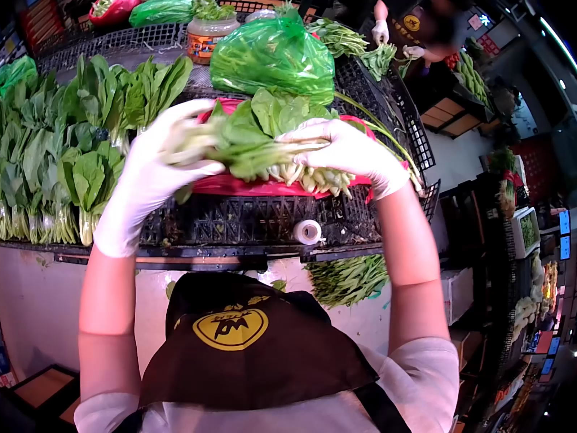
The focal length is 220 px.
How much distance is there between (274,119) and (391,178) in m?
0.354

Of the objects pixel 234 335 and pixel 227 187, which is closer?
pixel 234 335

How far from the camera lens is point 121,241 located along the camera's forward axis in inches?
7.19

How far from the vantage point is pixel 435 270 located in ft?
0.876

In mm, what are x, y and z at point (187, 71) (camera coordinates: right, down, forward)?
(-214, -316, 370)

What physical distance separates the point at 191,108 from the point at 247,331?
24.3 cm

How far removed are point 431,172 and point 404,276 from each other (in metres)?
2.162

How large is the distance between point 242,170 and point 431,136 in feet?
9.316

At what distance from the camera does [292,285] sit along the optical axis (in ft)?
4.396

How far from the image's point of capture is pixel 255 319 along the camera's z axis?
0.800 ft

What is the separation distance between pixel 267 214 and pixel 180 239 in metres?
0.224

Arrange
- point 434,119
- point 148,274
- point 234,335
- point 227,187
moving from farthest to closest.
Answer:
point 434,119
point 148,274
point 227,187
point 234,335

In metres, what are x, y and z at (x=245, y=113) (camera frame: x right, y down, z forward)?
(-0.110, -0.270, 0.530)

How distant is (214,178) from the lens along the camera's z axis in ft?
1.512

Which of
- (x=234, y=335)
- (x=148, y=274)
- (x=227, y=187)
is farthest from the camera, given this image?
(x=148, y=274)

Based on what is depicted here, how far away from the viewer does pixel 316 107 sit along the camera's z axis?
55.7cm

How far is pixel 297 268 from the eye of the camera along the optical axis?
135.1cm

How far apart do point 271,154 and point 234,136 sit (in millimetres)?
91

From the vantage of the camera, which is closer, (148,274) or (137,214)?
(137,214)

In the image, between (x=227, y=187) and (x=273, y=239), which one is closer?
(x=227, y=187)

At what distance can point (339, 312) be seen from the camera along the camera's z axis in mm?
1401

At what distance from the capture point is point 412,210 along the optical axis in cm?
25.3

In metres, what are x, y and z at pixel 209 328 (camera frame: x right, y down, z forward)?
(-0.088, 0.127, 0.217)
